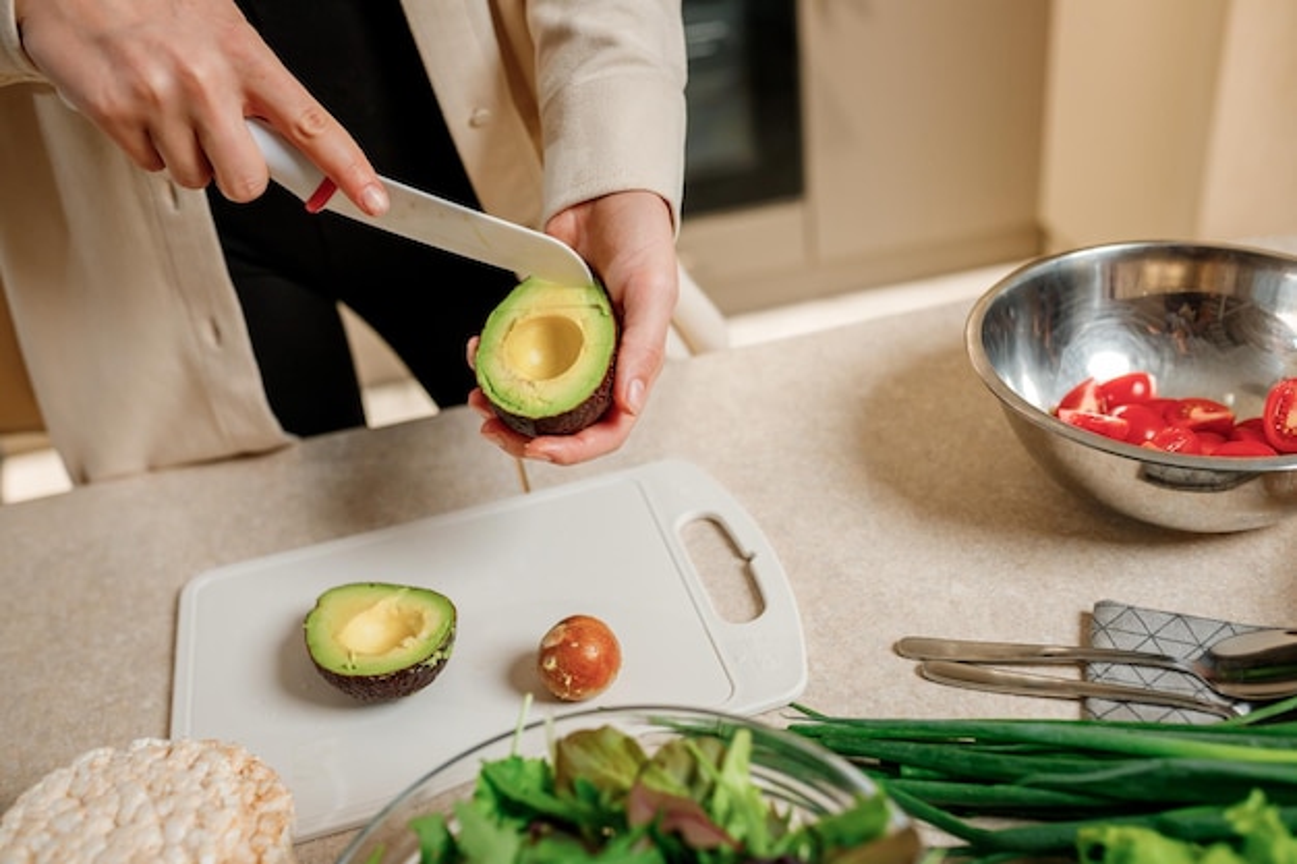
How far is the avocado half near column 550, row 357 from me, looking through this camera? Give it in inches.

Close to 39.6 inches.

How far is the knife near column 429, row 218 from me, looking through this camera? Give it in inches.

Close to 38.1 inches.

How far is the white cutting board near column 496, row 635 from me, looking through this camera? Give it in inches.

Close to 39.0 inches.

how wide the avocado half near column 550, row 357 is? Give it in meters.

It measures about 0.073 meters.

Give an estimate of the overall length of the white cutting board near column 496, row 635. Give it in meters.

Approximately 0.340 meters.

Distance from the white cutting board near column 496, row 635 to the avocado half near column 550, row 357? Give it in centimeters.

That's roughly 15.5 centimeters.

